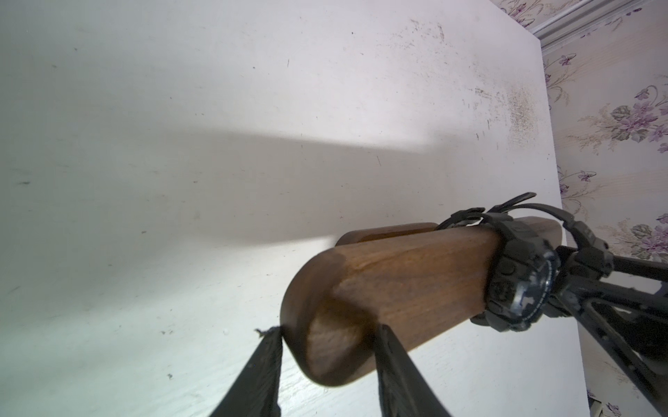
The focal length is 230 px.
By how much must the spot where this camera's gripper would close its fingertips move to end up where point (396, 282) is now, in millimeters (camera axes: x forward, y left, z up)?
(5, -28, 19)

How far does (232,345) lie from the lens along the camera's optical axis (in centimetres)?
14.2

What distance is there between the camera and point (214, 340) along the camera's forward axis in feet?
0.45

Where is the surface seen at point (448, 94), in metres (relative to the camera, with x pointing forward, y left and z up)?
(0.287, -0.146, 0.127)

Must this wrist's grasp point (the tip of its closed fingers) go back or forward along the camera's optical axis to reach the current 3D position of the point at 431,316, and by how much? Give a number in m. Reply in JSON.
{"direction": "forward", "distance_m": 0.020}

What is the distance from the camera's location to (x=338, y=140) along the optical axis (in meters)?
0.20

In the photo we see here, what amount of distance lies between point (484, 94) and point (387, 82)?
7.75 inches

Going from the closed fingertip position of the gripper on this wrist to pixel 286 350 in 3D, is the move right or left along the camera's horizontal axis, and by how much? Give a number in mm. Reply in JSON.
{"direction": "left", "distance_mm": 30}

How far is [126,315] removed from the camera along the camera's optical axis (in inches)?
4.67

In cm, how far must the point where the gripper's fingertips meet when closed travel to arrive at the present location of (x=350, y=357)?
1.0

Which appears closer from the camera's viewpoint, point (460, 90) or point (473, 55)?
point (460, 90)

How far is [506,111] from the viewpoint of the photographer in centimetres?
36.6

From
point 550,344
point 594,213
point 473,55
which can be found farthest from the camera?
point 594,213

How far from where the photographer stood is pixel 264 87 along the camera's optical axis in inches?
6.53

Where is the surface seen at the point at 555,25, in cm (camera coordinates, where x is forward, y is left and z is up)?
(48.7, -46.9, 35.2)

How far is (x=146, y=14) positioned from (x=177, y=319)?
16.3cm

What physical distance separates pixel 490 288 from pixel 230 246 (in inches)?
6.21

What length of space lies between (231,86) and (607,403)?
0.85 metres

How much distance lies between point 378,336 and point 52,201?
156 millimetres

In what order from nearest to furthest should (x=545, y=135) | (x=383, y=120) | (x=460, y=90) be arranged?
(x=383, y=120)
(x=460, y=90)
(x=545, y=135)

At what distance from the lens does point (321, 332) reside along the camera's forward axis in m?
0.08

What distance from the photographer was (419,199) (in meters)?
0.24

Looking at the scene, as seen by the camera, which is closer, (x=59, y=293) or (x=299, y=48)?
(x=59, y=293)

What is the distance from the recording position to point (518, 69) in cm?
40.7

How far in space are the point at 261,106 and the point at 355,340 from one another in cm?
14.7

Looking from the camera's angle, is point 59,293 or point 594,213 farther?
point 594,213

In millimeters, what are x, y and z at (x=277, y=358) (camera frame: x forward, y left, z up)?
(85, 19, -52)
